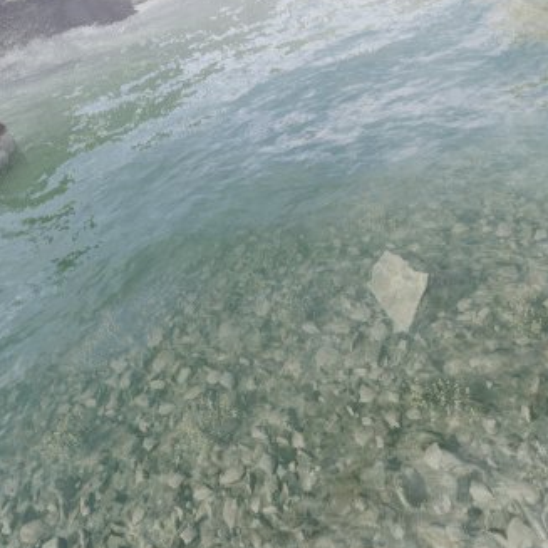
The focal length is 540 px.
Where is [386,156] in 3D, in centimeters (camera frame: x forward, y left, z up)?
(728, -154, 165)

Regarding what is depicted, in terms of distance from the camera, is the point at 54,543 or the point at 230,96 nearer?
the point at 54,543

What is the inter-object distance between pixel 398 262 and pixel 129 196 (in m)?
5.60

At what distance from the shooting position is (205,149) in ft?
31.6

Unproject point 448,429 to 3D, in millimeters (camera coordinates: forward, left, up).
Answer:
(3957, -1191, -1033)

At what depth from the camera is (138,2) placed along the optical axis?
2752 centimetres

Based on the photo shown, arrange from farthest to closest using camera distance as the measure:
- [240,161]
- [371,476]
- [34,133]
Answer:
1. [34,133]
2. [240,161]
3. [371,476]

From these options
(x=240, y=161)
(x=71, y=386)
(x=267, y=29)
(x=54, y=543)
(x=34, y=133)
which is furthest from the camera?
(x=267, y=29)

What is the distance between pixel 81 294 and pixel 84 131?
4.94m

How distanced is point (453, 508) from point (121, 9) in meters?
29.2

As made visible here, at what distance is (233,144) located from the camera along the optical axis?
9396 mm

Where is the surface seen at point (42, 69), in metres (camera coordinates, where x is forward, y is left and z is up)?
(18.47, 8.51, 7.53)

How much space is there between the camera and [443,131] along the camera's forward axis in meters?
7.89

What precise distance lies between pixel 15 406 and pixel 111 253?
2.42m

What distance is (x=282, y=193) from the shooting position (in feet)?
23.8

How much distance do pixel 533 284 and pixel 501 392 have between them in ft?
3.65

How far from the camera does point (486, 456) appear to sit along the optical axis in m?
3.71

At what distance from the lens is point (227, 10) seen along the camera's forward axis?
19861mm

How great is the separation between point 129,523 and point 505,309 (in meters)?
3.37

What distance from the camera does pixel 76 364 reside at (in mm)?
6018

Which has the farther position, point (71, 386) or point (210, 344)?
point (71, 386)

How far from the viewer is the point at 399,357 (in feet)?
14.9

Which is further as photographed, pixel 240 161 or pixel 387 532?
pixel 240 161
